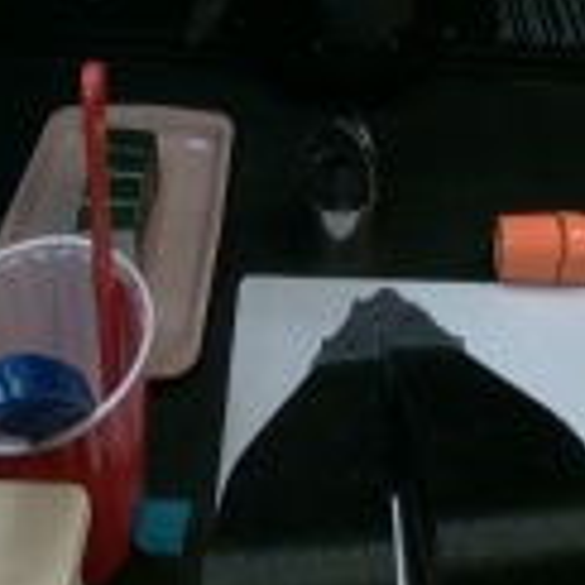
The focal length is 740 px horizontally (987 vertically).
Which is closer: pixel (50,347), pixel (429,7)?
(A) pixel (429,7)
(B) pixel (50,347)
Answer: (B)
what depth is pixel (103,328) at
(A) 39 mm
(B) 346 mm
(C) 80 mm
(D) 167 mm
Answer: (B)
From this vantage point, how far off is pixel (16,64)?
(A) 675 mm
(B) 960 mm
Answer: (A)
